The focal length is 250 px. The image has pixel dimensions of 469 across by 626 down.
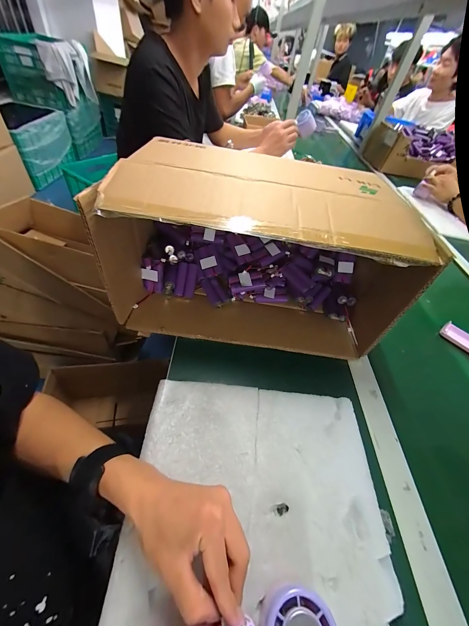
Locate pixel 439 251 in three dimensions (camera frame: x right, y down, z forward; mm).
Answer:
(246, -74, 297)

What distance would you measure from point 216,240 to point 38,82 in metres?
2.570

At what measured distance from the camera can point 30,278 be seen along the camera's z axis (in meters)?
0.684

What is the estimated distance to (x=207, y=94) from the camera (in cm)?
92.2

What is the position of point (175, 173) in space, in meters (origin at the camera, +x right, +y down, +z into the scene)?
(-0.078, -0.184, 0.327)

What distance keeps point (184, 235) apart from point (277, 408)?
35.1 centimetres

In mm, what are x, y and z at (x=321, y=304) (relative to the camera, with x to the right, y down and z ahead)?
(174, -17, 498)

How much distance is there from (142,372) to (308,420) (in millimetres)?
641

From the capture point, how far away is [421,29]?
3.440ft

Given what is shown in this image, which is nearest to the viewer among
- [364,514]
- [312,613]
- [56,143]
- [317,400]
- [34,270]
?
[312,613]

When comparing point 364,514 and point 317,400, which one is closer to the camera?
point 364,514

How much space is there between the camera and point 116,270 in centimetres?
36.8

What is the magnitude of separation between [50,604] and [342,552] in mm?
277

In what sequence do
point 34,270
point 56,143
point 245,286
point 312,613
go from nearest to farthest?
point 312,613 → point 245,286 → point 34,270 → point 56,143

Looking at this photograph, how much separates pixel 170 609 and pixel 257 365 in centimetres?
26.6

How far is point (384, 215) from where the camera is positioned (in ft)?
1.082

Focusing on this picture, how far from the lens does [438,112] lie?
1453mm

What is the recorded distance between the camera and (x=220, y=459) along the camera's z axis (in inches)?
11.78

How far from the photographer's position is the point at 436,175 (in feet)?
3.330

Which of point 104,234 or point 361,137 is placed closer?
point 104,234

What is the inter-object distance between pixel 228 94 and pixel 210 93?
0.432 metres

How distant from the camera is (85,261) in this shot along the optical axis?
669 millimetres

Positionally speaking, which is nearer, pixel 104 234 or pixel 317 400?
pixel 104 234
